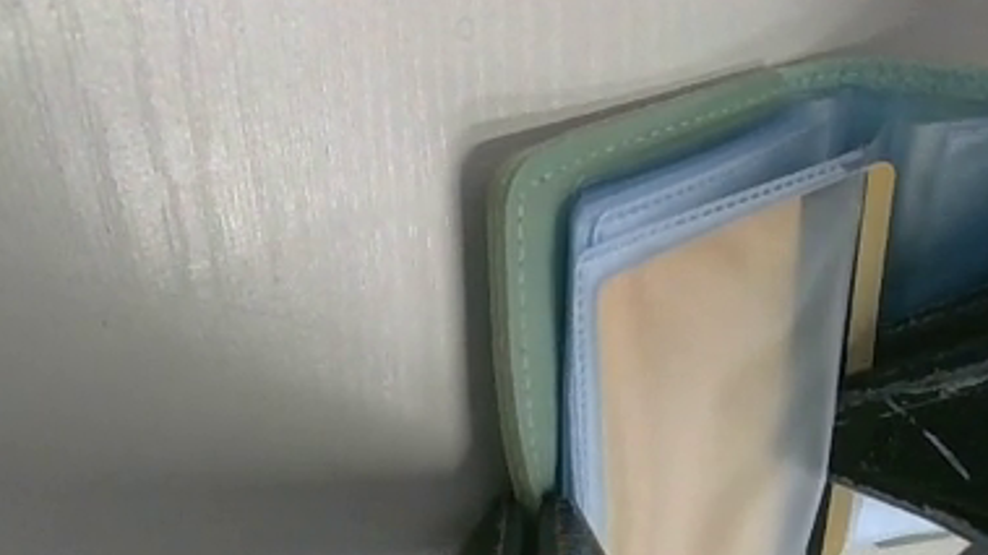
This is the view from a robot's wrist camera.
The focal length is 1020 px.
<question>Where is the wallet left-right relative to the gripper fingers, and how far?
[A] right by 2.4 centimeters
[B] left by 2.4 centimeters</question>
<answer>A</answer>
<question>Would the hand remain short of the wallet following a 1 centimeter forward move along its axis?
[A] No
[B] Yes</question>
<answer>B</answer>
